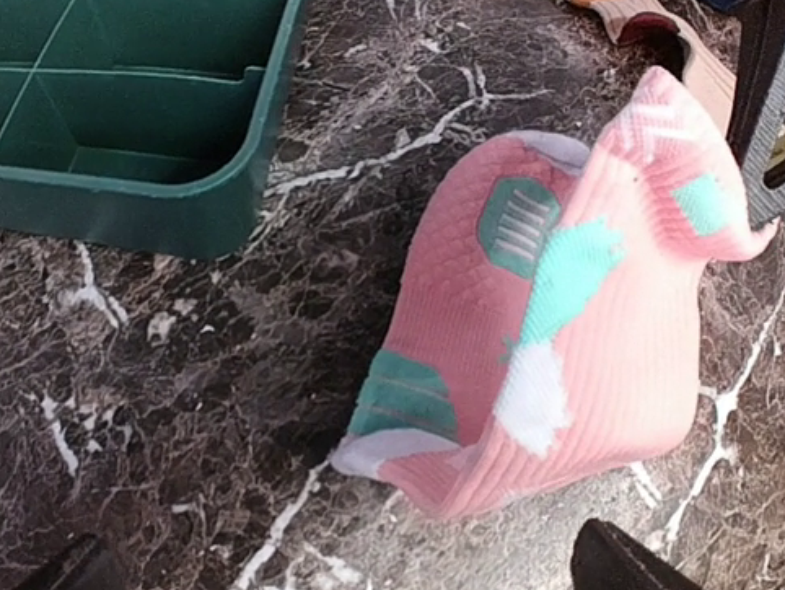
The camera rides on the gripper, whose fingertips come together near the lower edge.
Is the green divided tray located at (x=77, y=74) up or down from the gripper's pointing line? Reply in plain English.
To aim directly at the green divided tray located at (x=77, y=74), the end effector must shift, in its own frame, up.
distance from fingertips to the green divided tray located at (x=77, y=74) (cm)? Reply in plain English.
The straight-line distance between the gripper tips and the green divided tray is 22.2 centimetres.
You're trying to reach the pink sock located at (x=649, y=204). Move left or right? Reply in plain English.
To grasp the pink sock located at (x=649, y=204), the jaws have to slide right.
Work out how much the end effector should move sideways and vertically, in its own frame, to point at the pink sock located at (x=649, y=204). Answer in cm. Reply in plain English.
The in-plane displacement from the gripper axis to the pink sock located at (x=649, y=204) amounts to 8.6 centimetres to the right and 4.7 centimetres up.
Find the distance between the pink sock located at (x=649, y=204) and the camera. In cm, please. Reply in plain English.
From the viewpoint of this photo, the pink sock located at (x=649, y=204) is 14.0 centimetres away.
